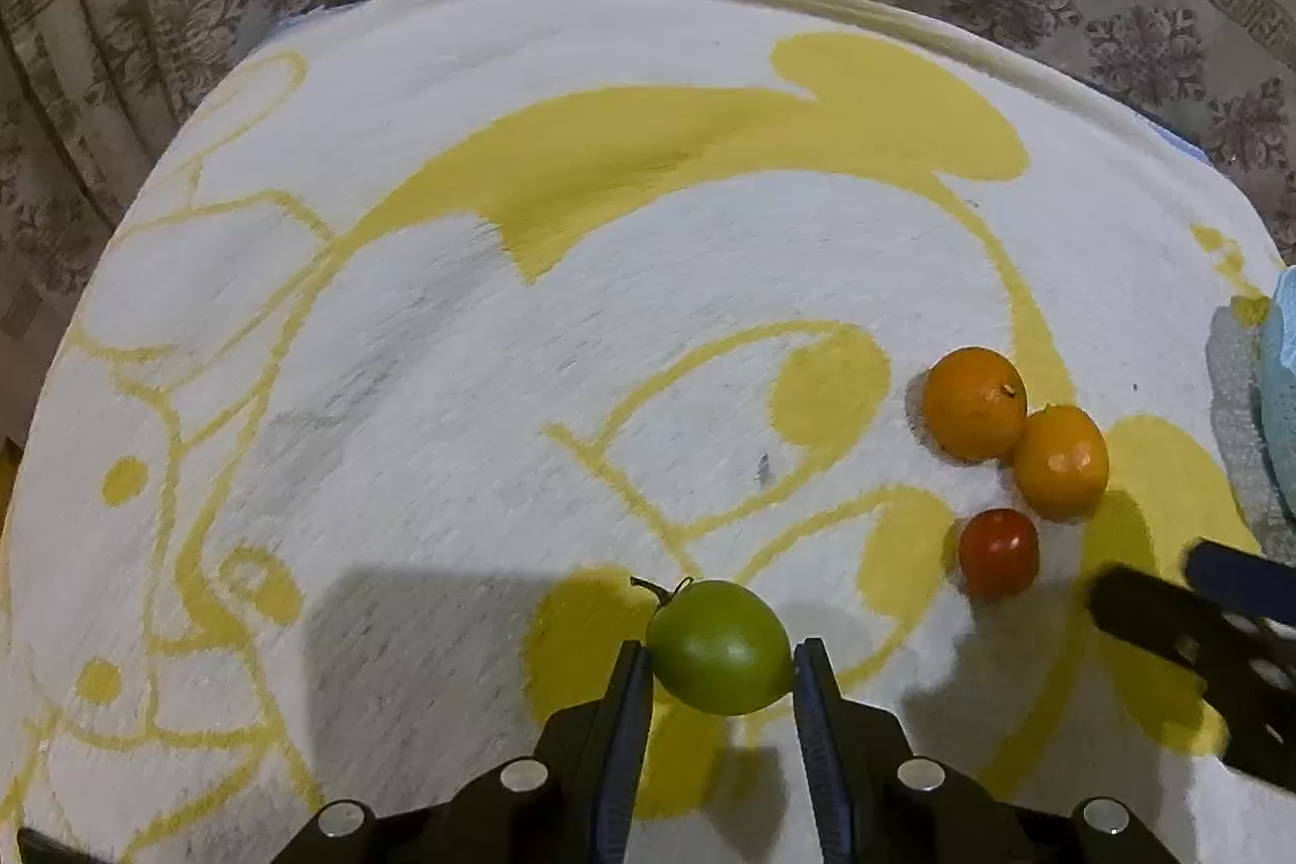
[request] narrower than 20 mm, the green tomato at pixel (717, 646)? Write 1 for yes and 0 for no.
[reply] 0
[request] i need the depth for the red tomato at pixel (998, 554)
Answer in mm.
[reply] 184 mm
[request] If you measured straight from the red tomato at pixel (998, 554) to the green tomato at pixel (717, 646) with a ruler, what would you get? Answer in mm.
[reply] 112 mm
